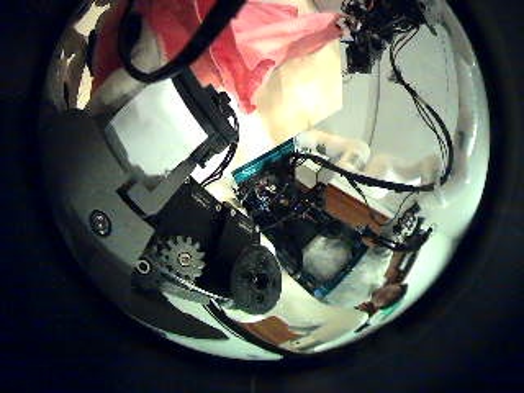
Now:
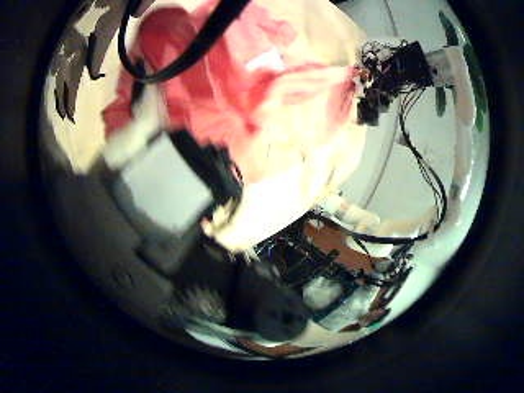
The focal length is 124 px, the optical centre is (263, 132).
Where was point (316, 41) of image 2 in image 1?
out of view
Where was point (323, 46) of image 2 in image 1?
out of view
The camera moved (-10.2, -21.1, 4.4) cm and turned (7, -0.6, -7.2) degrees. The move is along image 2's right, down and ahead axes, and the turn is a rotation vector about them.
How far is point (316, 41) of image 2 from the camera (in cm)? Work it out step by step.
In image 1: out of view, so can't triangulate
Depth by eye ≈ 24.6 cm
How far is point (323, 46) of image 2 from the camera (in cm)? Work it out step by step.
In image 1: out of view, so can't triangulate
Depth by eye ≈ 26.1 cm
